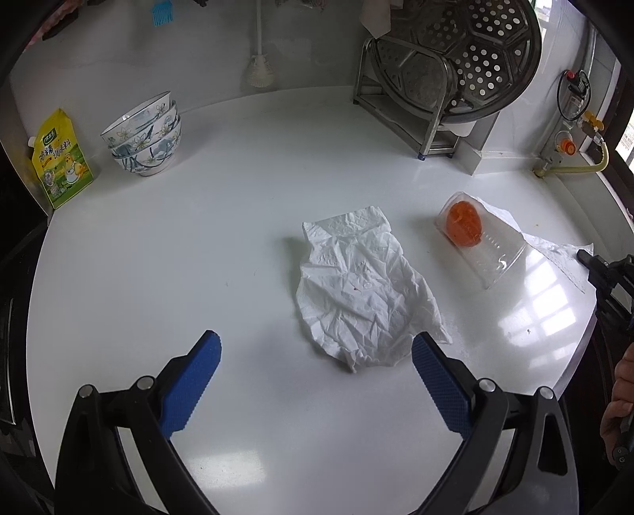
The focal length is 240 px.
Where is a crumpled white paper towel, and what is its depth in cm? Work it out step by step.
Location: (365, 293)
Edges: (300, 313), (413, 268)
Apparent span = sqrt((413 - 300)^2 + (313 - 268)^2) = 122 px
Physical span: about 10.3 cm
Distance = focal length * physical span / apparent span = 240 * 10.3 / 122 = 20.3 cm
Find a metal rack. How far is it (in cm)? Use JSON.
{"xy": [433, 129], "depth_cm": 27.4}
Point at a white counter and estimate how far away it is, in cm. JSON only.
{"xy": [198, 246], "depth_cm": 22.6}
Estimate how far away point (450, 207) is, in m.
0.230
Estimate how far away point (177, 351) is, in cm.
17.2
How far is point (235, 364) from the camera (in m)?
0.173
